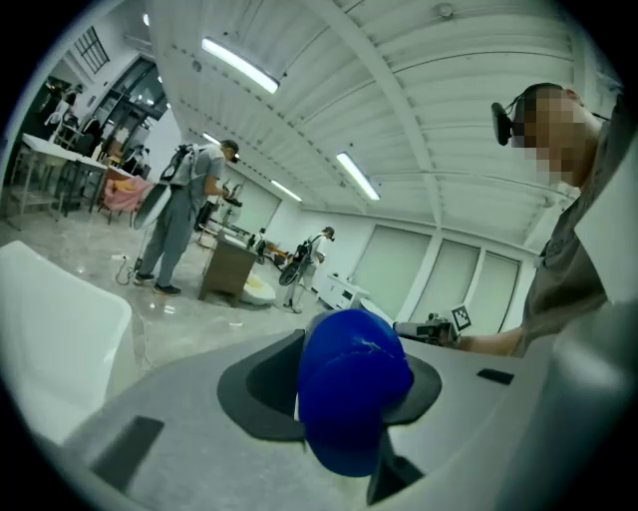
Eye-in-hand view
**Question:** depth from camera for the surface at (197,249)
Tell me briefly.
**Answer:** Depth: 2.66m.

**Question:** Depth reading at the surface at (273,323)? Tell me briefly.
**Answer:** 1.81m or so.

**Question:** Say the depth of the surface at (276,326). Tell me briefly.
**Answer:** Close to 1.79m.

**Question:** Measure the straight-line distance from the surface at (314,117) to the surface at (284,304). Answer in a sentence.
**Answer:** It's about 3.05m.

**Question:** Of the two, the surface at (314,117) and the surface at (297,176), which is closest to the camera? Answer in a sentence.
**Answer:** The surface at (314,117) is closer to the camera.

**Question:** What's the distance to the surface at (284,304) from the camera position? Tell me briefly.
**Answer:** Maybe 2.48m.

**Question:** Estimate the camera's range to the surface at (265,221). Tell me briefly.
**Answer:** Depth: 5.29m.

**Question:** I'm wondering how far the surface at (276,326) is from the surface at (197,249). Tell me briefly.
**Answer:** 2.48m

